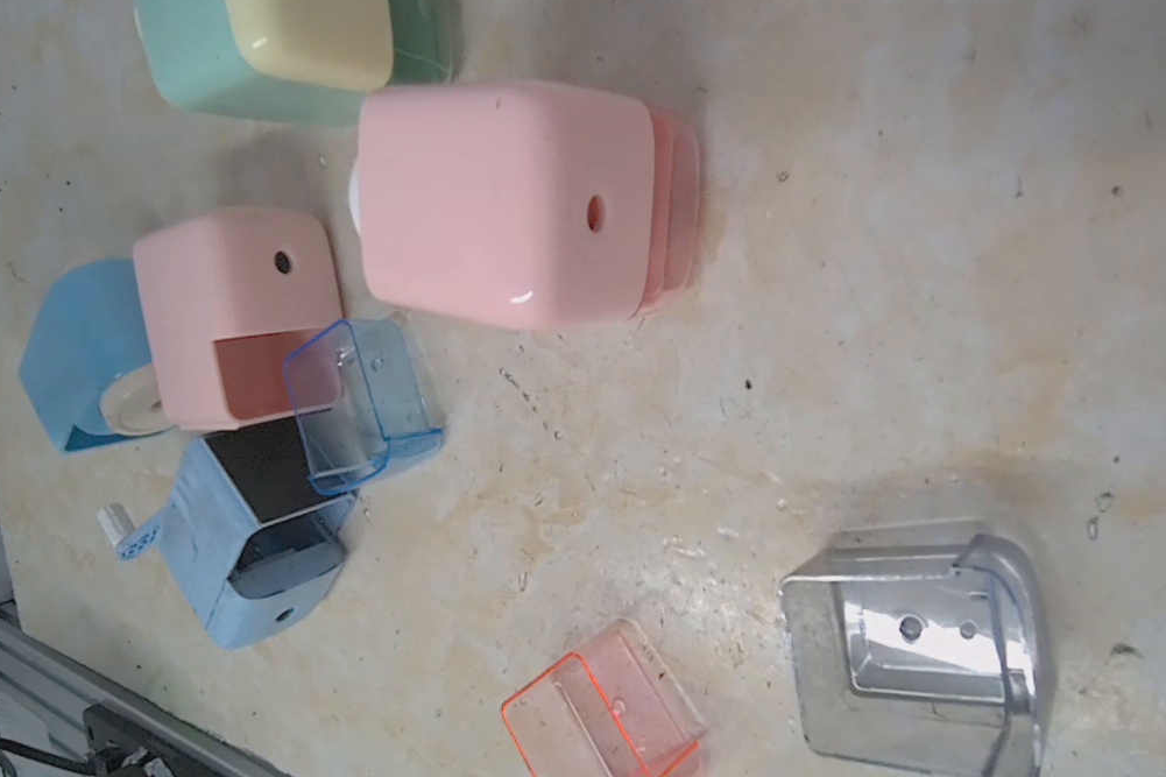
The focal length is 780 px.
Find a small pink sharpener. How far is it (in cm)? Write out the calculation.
Pixel: (234, 276)
Edge pixels: (148, 334), (339, 295)
Size in the image = √((339 − 148)² + (334 − 295)²) = 195 px
Actual size ≈ 7.7 cm
Depth = focal length × actual size / size in the image = 780 × 7.7 / 195 = 30.8 cm
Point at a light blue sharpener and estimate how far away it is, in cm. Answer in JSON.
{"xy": [86, 359], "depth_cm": 35.8}
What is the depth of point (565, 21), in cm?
24.9
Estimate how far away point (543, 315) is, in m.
0.189
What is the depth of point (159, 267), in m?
0.310
